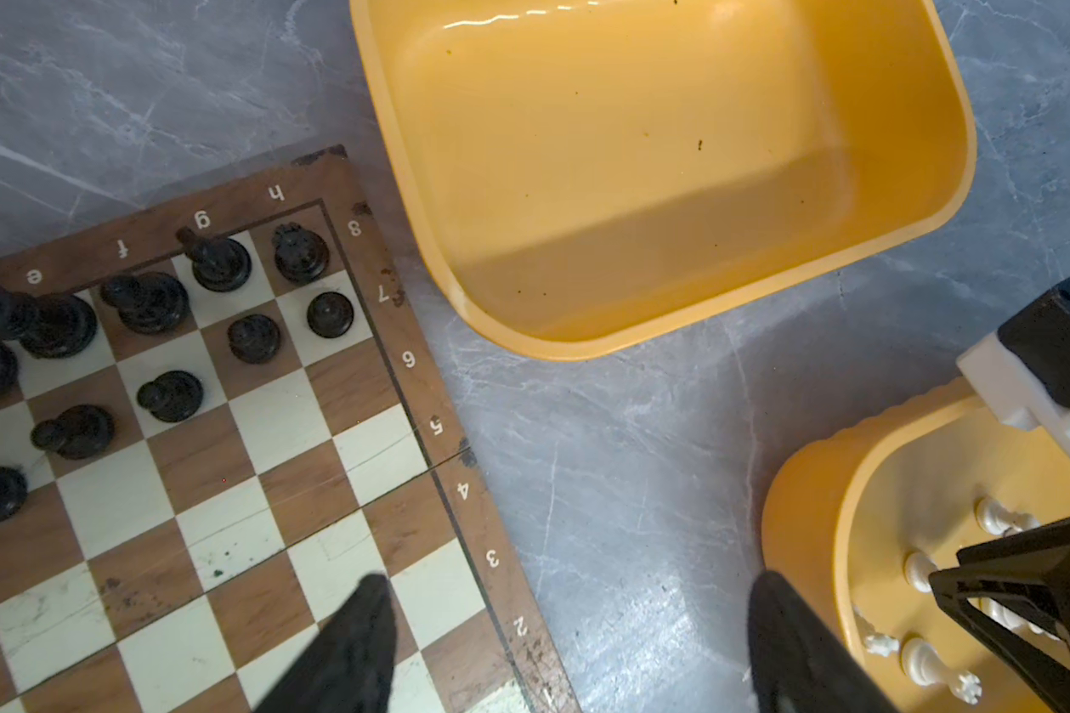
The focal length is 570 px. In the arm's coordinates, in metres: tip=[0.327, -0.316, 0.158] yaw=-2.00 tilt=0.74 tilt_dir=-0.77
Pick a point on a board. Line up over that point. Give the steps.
Board: pixel (53, 653)
Where the gripper would land: (470, 506)
Error right in the picture ≈ -0.122 m
Error up in the picture ≈ -0.035 m
Picture right, in the arm's axes = (cos(yaw), sin(yaw)) = (cos(-2.00), sin(-2.00)) = (-0.416, -0.909)
Picture up, in the arm's axes = (-sin(yaw), cos(yaw)) = (0.909, -0.416)
Move = error right × picture right + error up × picture up = -0.122 × (-0.416, -0.909) + (-0.035) × (0.909, -0.416) = (0.019, 0.125) m
New position = tip + move = (0.327, -0.316) + (0.019, 0.125) = (0.346, -0.191) m
Length of the move = √(0.019² + 0.125²) = 0.126 m
Already lined up (within 0.02 m)? 0.126 ≥ 0.02, so no
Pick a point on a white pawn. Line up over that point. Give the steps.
White pawn: pixel (926, 670)
Where the gripper would land: (470, 506)
Error right in the picture ≈ 0.206 m
Error up in the picture ≈ -0.075 m
Picture right, in the arm's axes = (cos(yaw), sin(yaw)) = (cos(-2.00), sin(-2.00)) = (-0.416, -0.909)
Picture up, in the arm's axes = (-sin(yaw), cos(yaw)) = (0.909, -0.416)
Move = error right × picture right + error up × picture up = 0.206 × (-0.416, -0.909) + (-0.075) × (0.909, -0.416) = (-0.154, -0.156) m
New position = tip + move = (0.327, -0.316) + (-0.154, -0.156) = (0.173, -0.472) m
Length of the move = √((-0.154)² + (-0.156)²) = 0.219 m
Already lined up (within 0.02 m)? 0.219 ≥ 0.02, so no
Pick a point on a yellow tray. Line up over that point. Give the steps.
Yellow tray: pixel (671, 104)
Where the gripper would land: (470, 506)
Error right in the picture ≈ 0.094 m
Error up in the picture ≈ 0.169 m
Picture right, in the arm's axes = (cos(yaw), sin(yaw)) = (cos(-2.00), sin(-2.00)) = (-0.416, -0.909)
Picture up, in the arm's axes = (-sin(yaw), cos(yaw)) = (0.909, -0.416)
Move = error right × picture right + error up × picture up = 0.094 × (-0.416, -0.909) + 0.169 × (0.909, -0.416) = (0.115, -0.156) m
New position = tip + move = (0.327, -0.316) + (0.115, -0.156) = (0.442, -0.472) m
Length of the move = √(0.115² + (-0.156)²) = 0.194 m
Already lined up (within 0.02 m)? 0.194 ≥ 0.02, so no
